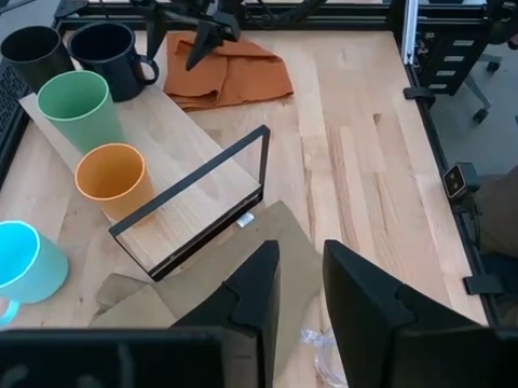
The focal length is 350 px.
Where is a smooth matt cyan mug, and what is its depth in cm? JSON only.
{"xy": [14, 264], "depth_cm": 45.1}
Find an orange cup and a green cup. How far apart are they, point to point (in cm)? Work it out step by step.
Orange cup: at (112, 181), depth: about 45.1 cm
Green cup: at (75, 97), depth: about 47.0 cm
Offset across the image: about 13.0 cm
Depth offset = 47.0 - 45.1 = 1.9 cm
Straight-line distance = sqrt(offset across the image^2 + depth offset^2) = sqrt(13.0^2 + 1.9^2) = 13.1 cm
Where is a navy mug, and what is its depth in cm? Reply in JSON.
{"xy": [103, 41], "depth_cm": 57.7}
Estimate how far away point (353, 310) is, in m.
0.078
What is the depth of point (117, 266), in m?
0.499
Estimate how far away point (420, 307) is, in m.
0.064
